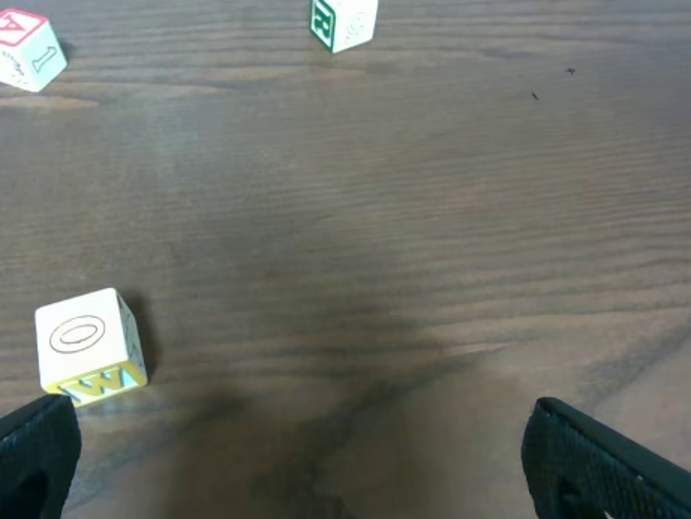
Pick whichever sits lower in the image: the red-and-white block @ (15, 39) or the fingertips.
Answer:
The fingertips.
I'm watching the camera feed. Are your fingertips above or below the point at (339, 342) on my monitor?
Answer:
Below.
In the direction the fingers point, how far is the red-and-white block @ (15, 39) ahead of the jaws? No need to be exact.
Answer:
8in.
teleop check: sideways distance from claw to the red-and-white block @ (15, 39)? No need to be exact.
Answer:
6in to the left.
